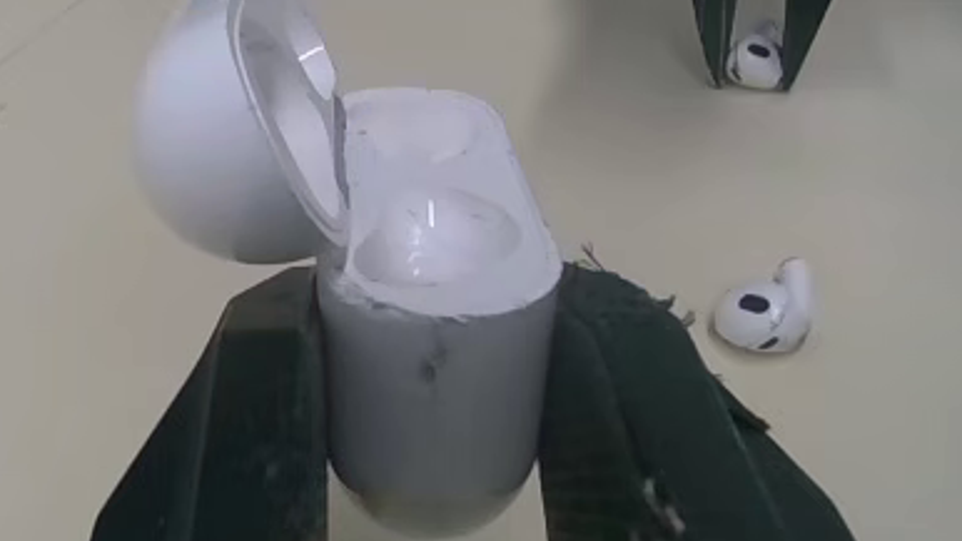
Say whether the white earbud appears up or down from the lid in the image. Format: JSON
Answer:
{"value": "down"}
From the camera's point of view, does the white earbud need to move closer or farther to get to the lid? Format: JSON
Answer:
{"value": "closer"}
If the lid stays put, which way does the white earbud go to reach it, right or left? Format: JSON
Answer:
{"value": "left"}
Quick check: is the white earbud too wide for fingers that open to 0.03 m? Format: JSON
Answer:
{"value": false}
